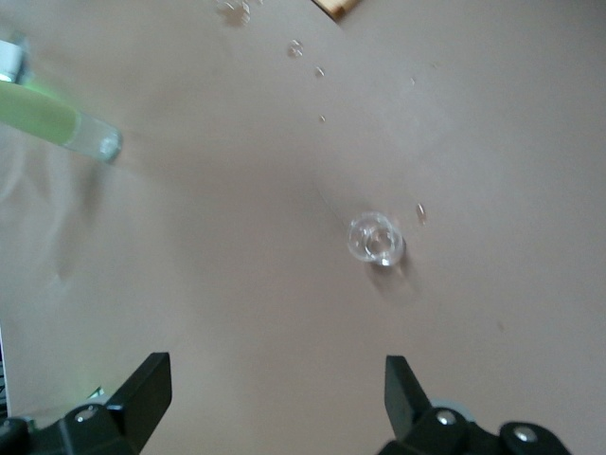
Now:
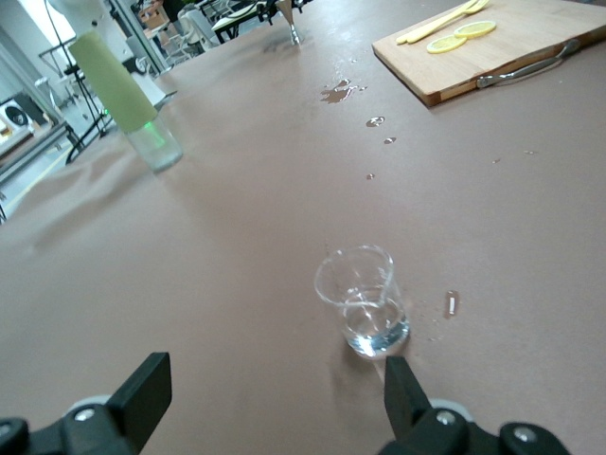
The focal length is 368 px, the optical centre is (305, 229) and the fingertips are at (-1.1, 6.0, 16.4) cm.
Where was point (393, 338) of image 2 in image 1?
[396, 248]
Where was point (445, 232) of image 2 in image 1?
[400, 160]
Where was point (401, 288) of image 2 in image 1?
[388, 214]
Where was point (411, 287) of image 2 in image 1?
[393, 210]
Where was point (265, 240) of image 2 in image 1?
[270, 202]
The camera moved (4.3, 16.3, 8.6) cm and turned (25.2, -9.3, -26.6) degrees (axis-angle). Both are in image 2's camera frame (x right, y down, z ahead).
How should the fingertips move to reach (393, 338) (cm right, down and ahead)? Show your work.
Same point in image 1: (396, 248)
Lens distortion: small
Corrected for the turn = (396, 248) rotated by (-25.2, 9.3, 26.6) degrees = (417, 494)
Parallax in y = 494 - 338 = 156 px
Pixels from centre = 494 - 229 = 265 px
Depth = (focal length · move down - pixels from centre · move ahead) / parallax = (368 · 16.3 - 265 · 8.6) / 156 = (5998.4 - 2279) / 156 = 3719.4 / 156 = 23.8 cm
Right of the camera = (x - centre x) · depth / focal length = (393 - 305) · 23.8 / 368 = 5.7 cm
Down from the camera = (y - centre y) · depth / focal length = (338 - 229) · 23.8 / 368 = 7.0 cm
From the fingertips = (right, down, depth) - fingertips = (5.7, 7.0, 23.8) - (-1.1, 6.0, 16.4) = (6.8, 1.0, 7.4) cm
Between the fingers? no
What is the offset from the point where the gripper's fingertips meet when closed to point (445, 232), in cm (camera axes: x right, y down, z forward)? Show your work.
Same point in image 1: (400, 160)
Lens distortion: small
Corrected for the turn = (400, 160) rotated by (-25.2, 9.3, 26.6) degrees = (455, 391)
Parallax in y = 391 - 232 = 159 px
Pixels from centre = 391 - 229 = 162 px
Depth = (focal length · move down - pixels from centre · move ahead) / parallax = (368 · 16.3 - 162 · 8.6) / 159 = (5998.4 - 1393.2) / 159 = 4605.2 / 159 = 29.0 cm
Right of the camera = (x - centre x) · depth / focal length = (445 - 305) · 29.0 / 368 = 11.0 cm
Down from the camera = (y - centre y) · depth / focal length = (232 - 229) · 29.0 / 368 = 0.2 cm
From the fingertips = (right, down, depth) - fingertips = (11.0, 0.2, 29.0) - (-1.1, 6.0, 16.4) = (12.1, -5.8, 12.6) cm
Between the fingers? no
